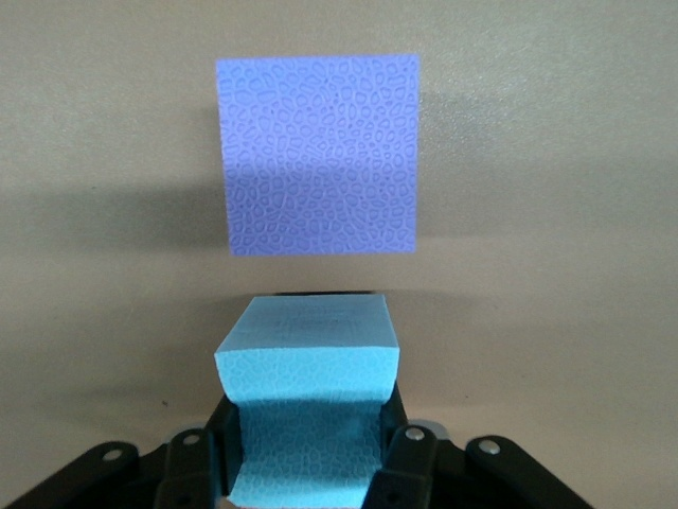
Q: Width of the purple block at (318, 154) please. Answer in inches. Digits only.
A: 2.5
